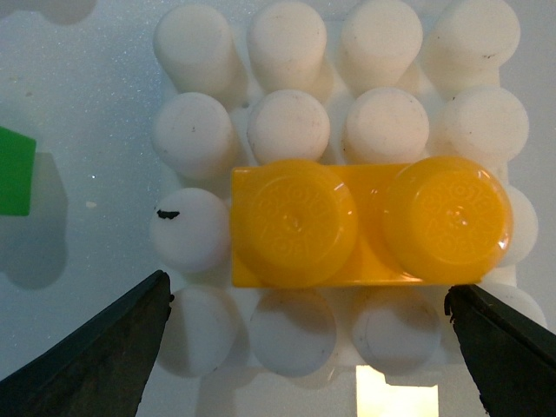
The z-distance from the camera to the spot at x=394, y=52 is 108 mm.
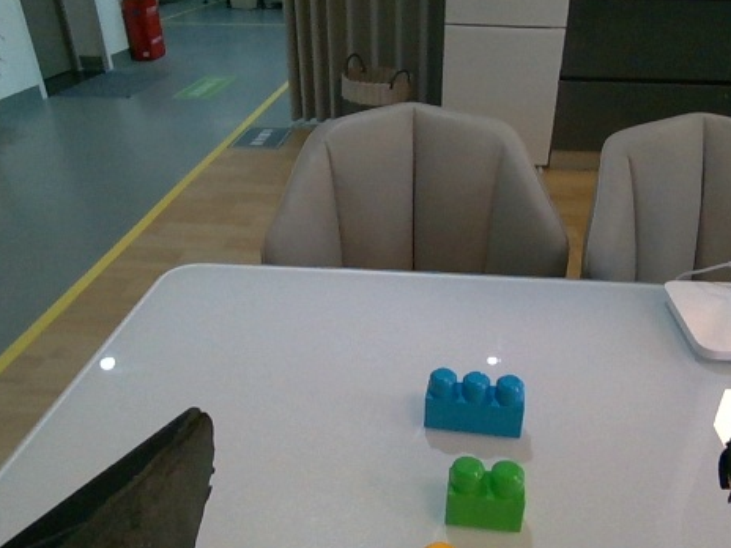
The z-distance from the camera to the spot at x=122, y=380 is 712 mm.
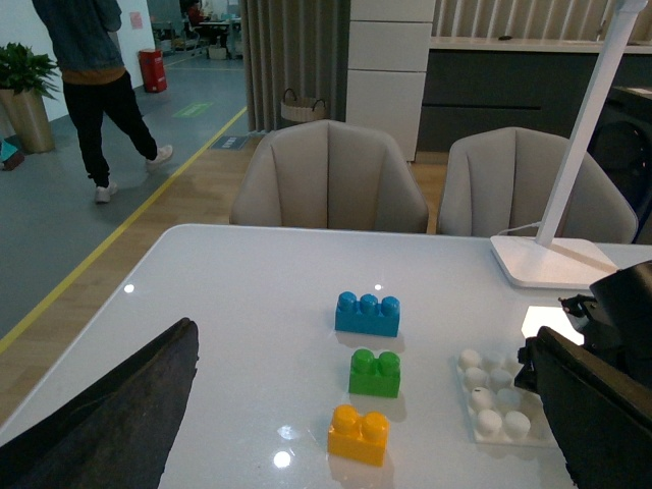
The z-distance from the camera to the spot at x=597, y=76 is 667 mm.
